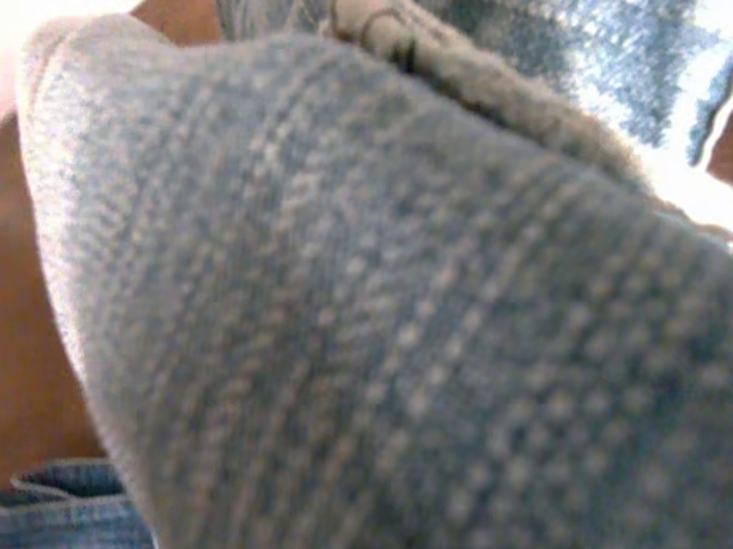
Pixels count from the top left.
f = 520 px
1. Determine the lateral and vertical displacement of the end effector required to align it with the denim near <58, 522> in the end effector's frame.
left by 0.218 m, down by 0.214 m
2. How far is the teal garment near <457, 436> from where the fingertips are?
0.053 m
3. Tell me whether the jaws would still fall short of the denim near <58, 522> once pushed 0.08 m along their axis. (yes/no)
yes
